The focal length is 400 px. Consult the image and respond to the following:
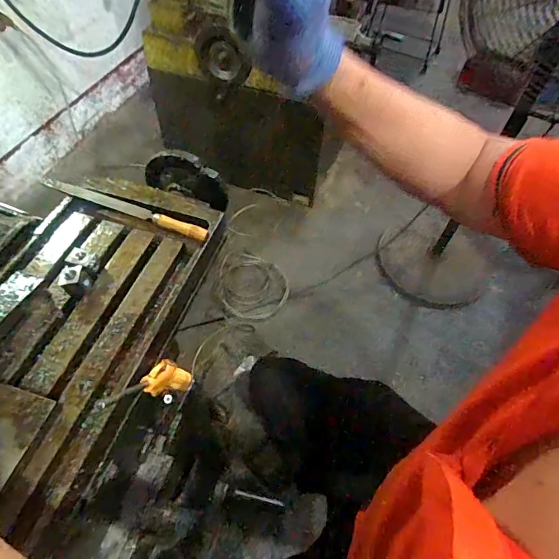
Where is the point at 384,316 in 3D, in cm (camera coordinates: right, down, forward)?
(41.2, 14.6, 159.0)

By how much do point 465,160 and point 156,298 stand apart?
39.7 cm

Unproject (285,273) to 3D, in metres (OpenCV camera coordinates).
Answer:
(0.026, -0.026, 1.638)

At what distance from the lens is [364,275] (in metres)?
1.671

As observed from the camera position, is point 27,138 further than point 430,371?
Yes

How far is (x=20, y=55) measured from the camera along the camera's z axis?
1.635 metres

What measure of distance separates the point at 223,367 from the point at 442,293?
943 mm

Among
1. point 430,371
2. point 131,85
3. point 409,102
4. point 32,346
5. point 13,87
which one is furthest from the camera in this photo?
point 131,85

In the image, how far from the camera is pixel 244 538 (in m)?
0.574

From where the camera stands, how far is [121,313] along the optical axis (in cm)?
50.1

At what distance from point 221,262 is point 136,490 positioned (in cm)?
106.5

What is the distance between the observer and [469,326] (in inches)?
60.73

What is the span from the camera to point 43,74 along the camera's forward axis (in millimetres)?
1768

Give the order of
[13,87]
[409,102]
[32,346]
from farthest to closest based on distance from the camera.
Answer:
[13,87], [32,346], [409,102]

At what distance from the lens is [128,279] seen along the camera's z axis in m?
0.534

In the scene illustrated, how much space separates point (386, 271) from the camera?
5.514ft

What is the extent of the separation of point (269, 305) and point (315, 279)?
23.4 cm

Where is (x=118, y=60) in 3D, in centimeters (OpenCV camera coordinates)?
(-86.6, -117.9, 218.0)

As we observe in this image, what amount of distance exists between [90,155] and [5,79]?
15.67 inches

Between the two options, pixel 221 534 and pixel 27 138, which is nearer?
pixel 221 534

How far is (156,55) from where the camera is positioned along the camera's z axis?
5.086 ft

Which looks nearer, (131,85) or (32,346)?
(32,346)

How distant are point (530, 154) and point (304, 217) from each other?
5.046ft
